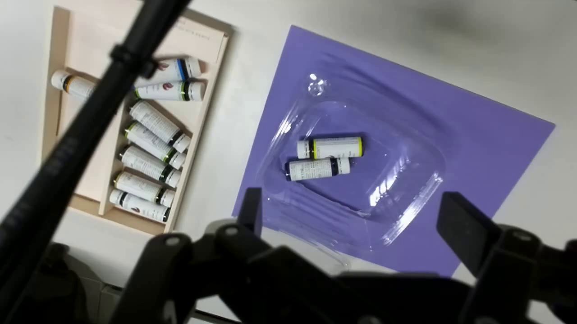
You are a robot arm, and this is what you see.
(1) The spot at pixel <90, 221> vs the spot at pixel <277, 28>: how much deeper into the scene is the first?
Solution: Along the viewing axis, the spot at pixel <90, 221> lies beyond the spot at pixel <277, 28> by 11.2 cm.
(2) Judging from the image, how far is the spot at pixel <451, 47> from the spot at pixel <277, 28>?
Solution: In the real scene, the spot at pixel <451, 47> and the spot at pixel <277, 28> are separated by 19.2 cm, point to point.
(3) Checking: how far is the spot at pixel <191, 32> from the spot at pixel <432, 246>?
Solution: The Euclidean distance from the spot at pixel <191, 32> to the spot at pixel <432, 246> measures 40.9 cm.
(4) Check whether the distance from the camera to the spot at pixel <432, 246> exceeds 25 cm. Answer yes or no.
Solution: yes
